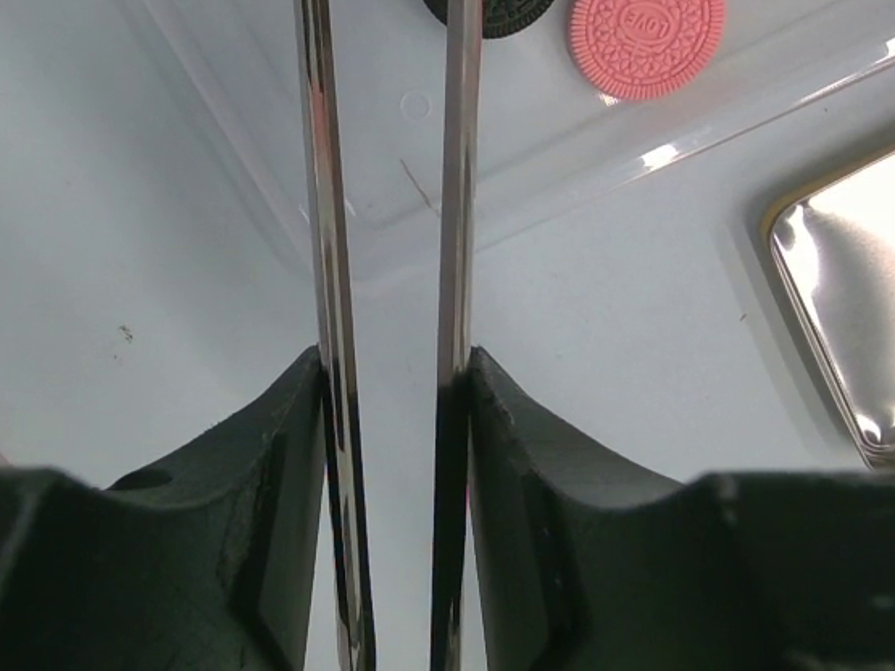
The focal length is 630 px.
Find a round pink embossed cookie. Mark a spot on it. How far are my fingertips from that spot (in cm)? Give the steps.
Where the fingertips would meet: pixel (395, 364), depth ≈ 14.9 cm
Round pink embossed cookie: pixel (647, 18), depth ≈ 18.4 cm
Ahead = object depth - fingertip depth = 18.4 - 14.9 = 3.5 cm
Right of the fingertips ≈ 7.4 cm
Down from the fingertips ≈ -9.7 cm
Total distance = √(ahead² + right² + down²) = √(3.5² + 7.4² + (-9.7)²) = 12.7 cm
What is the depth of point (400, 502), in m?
0.277
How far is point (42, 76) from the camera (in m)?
0.222
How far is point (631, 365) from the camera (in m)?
0.237
